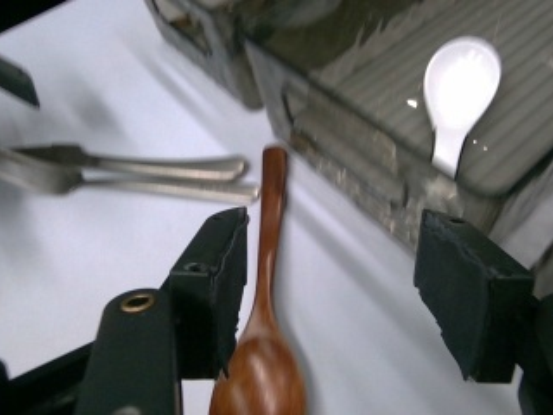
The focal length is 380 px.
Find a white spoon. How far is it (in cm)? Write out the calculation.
Pixel: (464, 64)
Edges: (423, 86), (480, 115)
Size in the image = √((480 − 423)² + (115 − 86)²) = 64 px
Physical size ≈ 3.9 cm
Depth = focal length × physical size ÷ size in the image = 380 × 3.9 ÷ 64 = 23.2 cm
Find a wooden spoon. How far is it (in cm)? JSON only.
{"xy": [261, 389], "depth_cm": 15.3}
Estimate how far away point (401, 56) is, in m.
0.272
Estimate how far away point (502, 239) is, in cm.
17.8
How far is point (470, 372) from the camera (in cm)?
7.5
